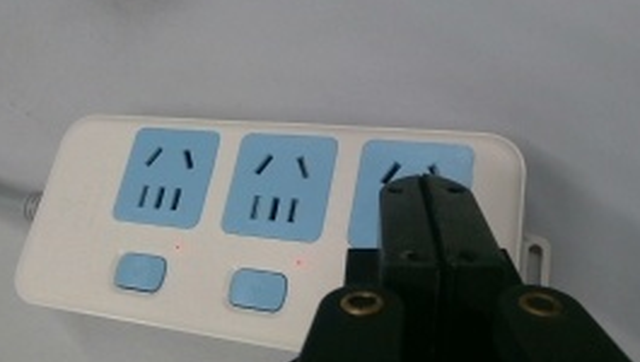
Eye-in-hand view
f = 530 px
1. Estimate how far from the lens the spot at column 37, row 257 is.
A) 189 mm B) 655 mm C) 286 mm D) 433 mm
A
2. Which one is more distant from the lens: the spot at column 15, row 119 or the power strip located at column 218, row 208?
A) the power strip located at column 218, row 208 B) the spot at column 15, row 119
B
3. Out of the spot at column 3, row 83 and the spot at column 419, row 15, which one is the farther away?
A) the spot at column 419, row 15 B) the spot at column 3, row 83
B
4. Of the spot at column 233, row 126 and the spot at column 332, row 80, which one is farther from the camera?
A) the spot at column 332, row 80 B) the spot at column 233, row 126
A
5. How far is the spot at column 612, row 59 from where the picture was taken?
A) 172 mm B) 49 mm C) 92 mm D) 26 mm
A
